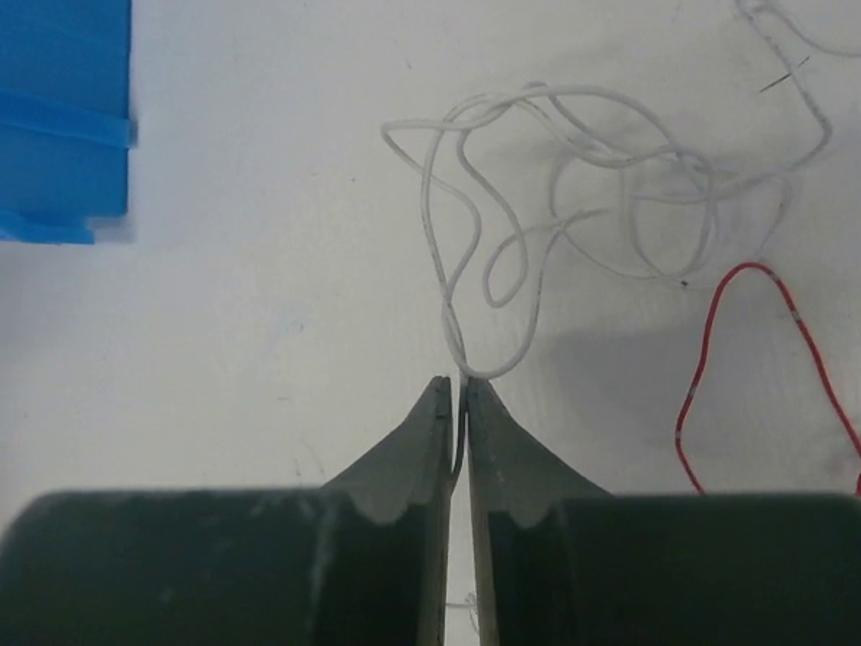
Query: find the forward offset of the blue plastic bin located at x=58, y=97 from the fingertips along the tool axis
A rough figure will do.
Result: The blue plastic bin located at x=58, y=97 lies ahead of the gripper tips, along the gripper axis, by 0.19 meters.
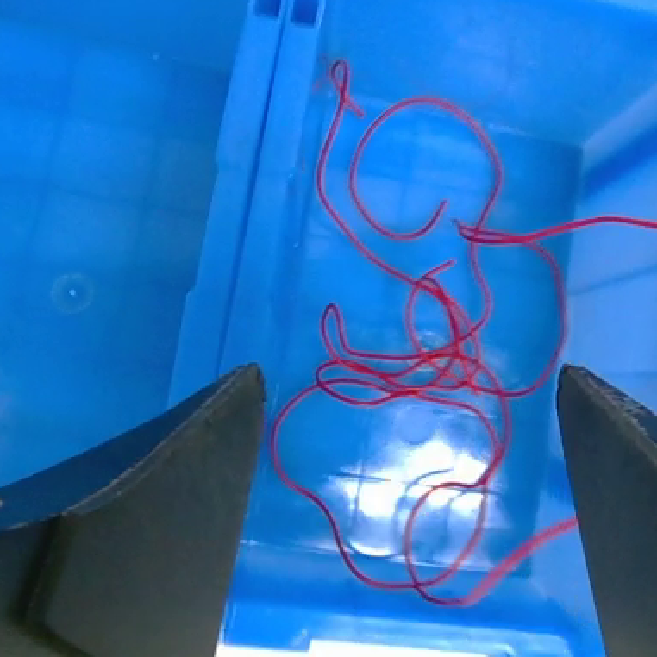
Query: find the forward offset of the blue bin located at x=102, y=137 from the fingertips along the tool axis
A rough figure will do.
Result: The blue bin located at x=102, y=137 lies ahead of the gripper tips, along the gripper axis, by 0.16 meters.
